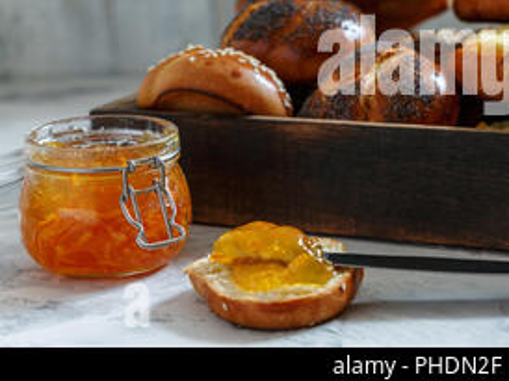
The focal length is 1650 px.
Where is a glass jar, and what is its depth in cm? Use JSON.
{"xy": [104, 196], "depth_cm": 75.1}
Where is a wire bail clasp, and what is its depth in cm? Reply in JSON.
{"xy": [162, 199], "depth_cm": 76.0}
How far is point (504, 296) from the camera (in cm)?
73.0
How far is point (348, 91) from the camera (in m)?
0.828
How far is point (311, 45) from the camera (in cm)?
88.3
